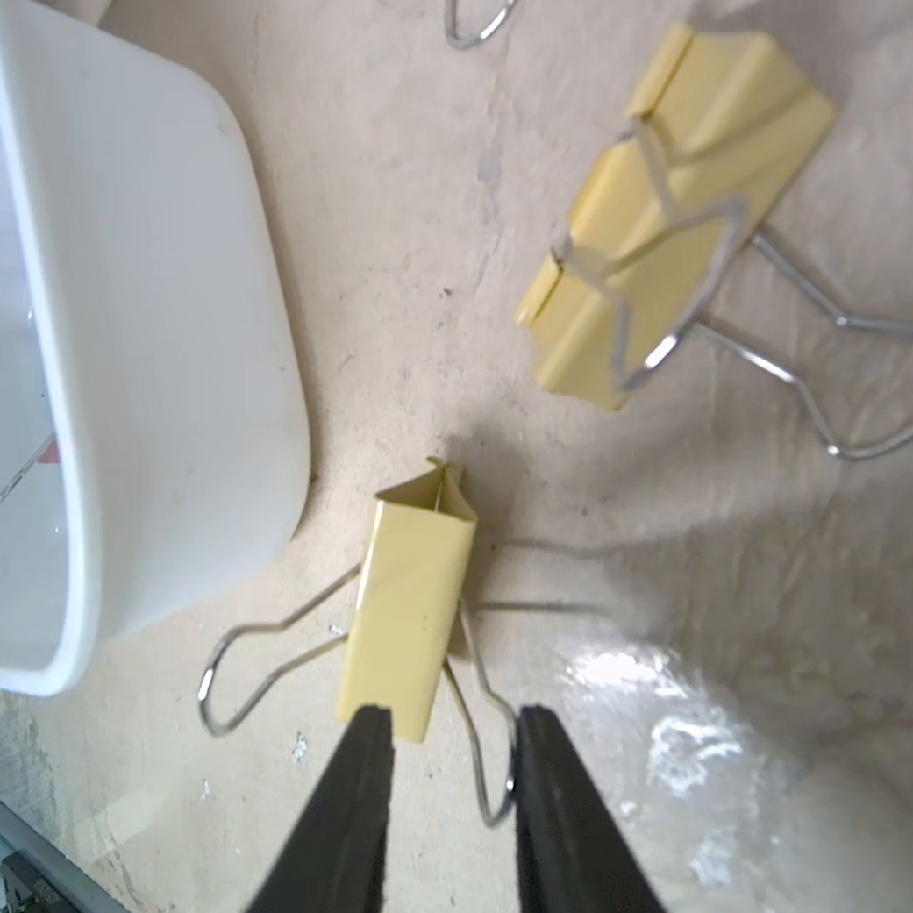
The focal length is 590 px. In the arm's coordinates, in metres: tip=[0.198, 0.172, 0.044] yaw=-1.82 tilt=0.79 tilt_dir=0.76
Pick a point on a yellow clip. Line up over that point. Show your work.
Yellow clip: pixel (410, 607)
Where the gripper would land: (567, 662)
Error right in the image ≈ -0.020 m
Error up in the image ≈ 0.013 m
Image right, in the arm's axes = (cos(yaw), sin(yaw)) = (cos(-1.82), sin(-1.82)) = (-0.247, -0.969)
Image up, in the arm's axes = (-sin(yaw), cos(yaw)) = (0.969, -0.247)
Move = error right · image right + error up · image up = -0.020 · (-0.247, -0.969) + 0.013 · (0.969, -0.247) = (0.018, 0.016) m
Target = tip + move = (0.198, 0.172) + (0.018, 0.016) = (0.216, 0.188) m
Distance to move = √(0.018² + 0.016²) = 0.024 m
Lined up before the move (within 0.02 m)? 0.024 ≥ 0.02, so no
